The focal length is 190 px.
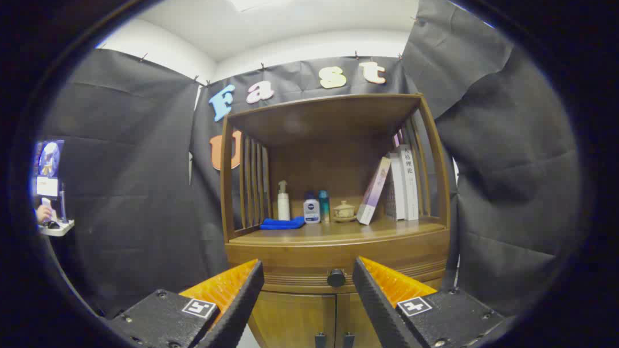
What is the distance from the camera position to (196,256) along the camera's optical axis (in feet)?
3.30

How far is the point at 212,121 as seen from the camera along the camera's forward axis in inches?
50.94

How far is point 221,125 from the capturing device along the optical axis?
1270mm

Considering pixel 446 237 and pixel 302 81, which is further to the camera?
pixel 302 81

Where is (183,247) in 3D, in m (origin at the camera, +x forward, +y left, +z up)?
(0.936, 0.869, -0.557)

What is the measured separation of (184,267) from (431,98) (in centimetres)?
212.6

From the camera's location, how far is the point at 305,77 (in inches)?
48.70

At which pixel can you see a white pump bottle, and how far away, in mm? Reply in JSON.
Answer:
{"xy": [283, 201], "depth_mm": 737}

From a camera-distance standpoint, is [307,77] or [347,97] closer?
[347,97]

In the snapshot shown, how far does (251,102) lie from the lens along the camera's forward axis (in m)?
1.27

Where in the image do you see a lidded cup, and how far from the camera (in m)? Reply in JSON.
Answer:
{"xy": [344, 211], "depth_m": 0.650}

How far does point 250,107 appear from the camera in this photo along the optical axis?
127.3 centimetres

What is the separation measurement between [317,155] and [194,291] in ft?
2.45

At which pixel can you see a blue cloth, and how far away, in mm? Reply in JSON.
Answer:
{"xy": [282, 223], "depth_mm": 598}

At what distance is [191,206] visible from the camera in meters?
1.10

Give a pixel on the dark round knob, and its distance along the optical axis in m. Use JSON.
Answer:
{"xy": [336, 277], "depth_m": 0.309}

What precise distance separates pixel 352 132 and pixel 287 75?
995mm

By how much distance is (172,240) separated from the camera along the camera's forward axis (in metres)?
0.88

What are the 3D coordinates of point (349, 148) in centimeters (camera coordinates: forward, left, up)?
(77.0, -17.1, 12.5)

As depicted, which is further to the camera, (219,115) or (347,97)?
(219,115)

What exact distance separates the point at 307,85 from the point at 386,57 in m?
0.78

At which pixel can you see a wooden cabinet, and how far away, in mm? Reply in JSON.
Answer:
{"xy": [333, 247], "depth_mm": 363}
